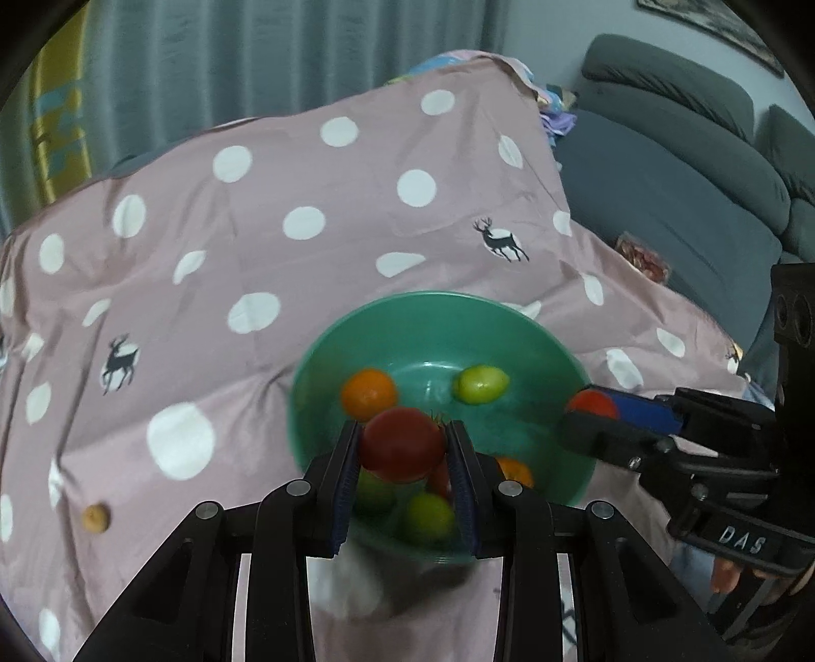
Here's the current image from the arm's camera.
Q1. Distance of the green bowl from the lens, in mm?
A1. 279 mm

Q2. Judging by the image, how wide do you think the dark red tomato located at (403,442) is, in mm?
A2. 29 mm

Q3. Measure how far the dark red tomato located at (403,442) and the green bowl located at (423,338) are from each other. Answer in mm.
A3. 182 mm

